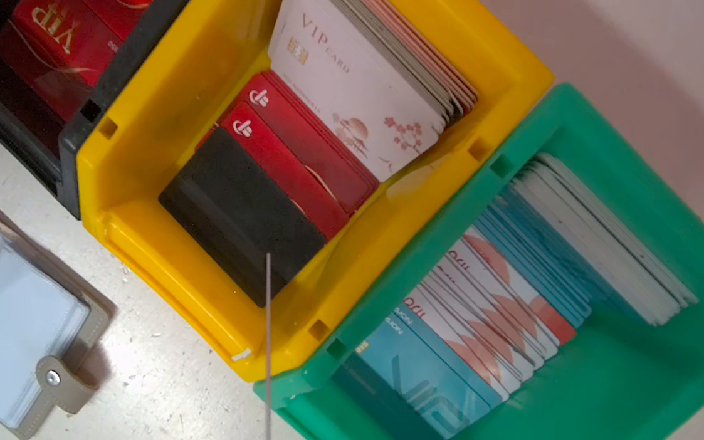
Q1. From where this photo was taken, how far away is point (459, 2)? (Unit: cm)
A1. 17.6

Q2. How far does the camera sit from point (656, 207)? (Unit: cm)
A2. 18.4

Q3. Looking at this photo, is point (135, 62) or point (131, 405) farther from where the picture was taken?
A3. point (131, 405)

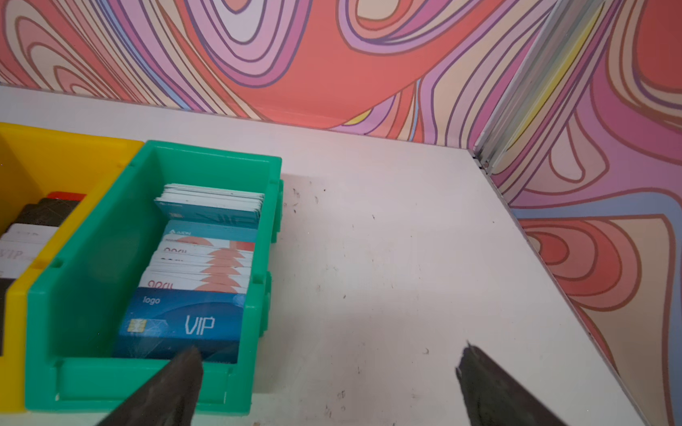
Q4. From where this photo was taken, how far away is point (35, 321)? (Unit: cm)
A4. 14.4

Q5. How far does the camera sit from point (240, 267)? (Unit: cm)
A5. 23.8

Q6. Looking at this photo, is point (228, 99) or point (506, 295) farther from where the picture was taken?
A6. point (228, 99)

